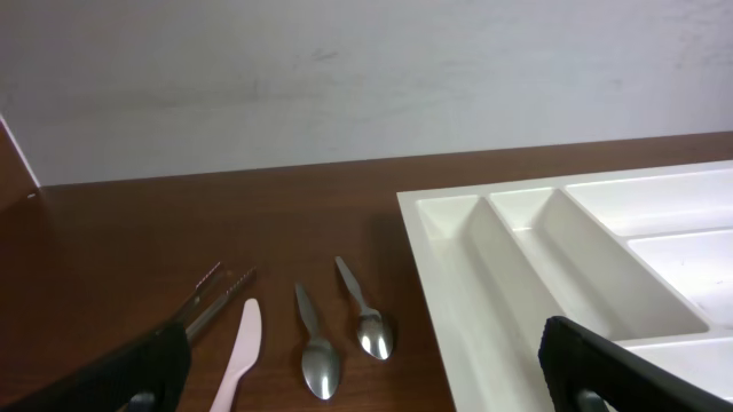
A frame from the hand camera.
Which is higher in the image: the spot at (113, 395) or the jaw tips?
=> the jaw tips
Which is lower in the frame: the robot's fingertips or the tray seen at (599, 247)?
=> the robot's fingertips
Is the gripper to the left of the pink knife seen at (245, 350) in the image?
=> no
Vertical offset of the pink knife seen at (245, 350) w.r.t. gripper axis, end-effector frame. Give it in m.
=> 0.167 metres down
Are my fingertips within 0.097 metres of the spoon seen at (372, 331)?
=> no
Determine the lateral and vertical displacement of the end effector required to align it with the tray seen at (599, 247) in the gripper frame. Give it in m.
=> 0.209 metres right, 0.107 metres down
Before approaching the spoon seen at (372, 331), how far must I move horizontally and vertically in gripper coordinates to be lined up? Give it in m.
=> 0.004 metres right, 0.148 metres down
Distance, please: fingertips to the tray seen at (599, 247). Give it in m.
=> 0.317 metres
